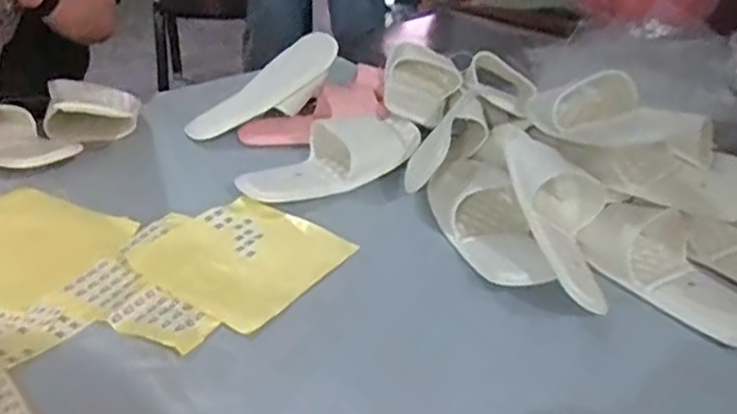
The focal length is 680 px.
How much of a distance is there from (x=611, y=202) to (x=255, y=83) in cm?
50.9

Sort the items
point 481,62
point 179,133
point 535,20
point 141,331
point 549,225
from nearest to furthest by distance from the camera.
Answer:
point 141,331 → point 549,225 → point 179,133 → point 481,62 → point 535,20

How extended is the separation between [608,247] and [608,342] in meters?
0.110

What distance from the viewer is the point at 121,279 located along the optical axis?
62.4 cm

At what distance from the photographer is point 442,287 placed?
671mm

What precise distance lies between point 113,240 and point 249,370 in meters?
0.229

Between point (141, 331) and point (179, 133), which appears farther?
point (179, 133)

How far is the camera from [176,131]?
0.921 m

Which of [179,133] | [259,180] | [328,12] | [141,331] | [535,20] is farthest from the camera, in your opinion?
[328,12]

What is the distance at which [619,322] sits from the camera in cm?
60.9

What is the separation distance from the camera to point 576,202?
2.388ft

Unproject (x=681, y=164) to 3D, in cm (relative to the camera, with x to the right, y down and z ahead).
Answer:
(34.5, -4.7, 74.4)

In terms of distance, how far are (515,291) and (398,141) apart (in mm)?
265

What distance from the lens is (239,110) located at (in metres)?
0.926

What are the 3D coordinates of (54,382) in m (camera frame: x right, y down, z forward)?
(-0.234, 0.131, 0.504)

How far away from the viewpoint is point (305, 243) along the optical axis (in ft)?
2.290

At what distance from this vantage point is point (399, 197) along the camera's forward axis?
2.517ft

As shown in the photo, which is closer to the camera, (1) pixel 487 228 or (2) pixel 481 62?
(1) pixel 487 228

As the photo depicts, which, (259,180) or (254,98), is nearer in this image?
(259,180)

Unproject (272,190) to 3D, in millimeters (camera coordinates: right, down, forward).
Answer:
(-113, -20, 792)

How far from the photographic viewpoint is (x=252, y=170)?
2.733 feet

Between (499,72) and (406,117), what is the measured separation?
0.249 m

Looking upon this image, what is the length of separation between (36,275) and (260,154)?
31.5cm
